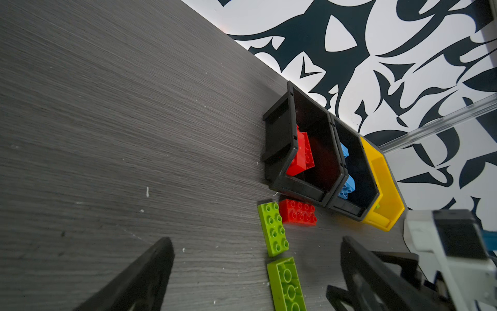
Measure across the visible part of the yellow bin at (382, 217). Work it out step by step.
Physical size ≈ 18.4 cm
Edge pixels: (382, 154), (383, 230)
Size in pixels = √((383 − 382)² + (230 − 154)²) = 76 px
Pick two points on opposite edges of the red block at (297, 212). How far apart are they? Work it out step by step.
Physical size ≈ 3.3 cm
Edge pixels: (296, 224), (299, 202)
Size in pixels = √((299 − 296)² + (224 − 202)²) = 22 px
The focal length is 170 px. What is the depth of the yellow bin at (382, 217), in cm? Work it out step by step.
Distance = focal length × physical size ÷ size in pixels = 170 × 18.4 ÷ 76 = 41.2 cm
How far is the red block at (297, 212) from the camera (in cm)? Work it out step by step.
Distance = focal length × physical size ÷ size in pixels = 170 × 3.3 ÷ 22 = 25.5 cm
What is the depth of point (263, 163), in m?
0.300
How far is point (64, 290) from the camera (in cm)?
12.5
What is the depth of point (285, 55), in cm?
50.0
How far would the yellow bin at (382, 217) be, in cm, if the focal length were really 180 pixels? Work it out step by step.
Distance = focal length × physical size ÷ size in pixels = 180 × 18.4 ÷ 76 = 43.6 cm
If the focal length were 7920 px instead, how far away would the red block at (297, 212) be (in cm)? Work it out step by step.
Distance = focal length × physical size ÷ size in pixels = 7920 × 3.3 ÷ 22 = 1188.0 cm
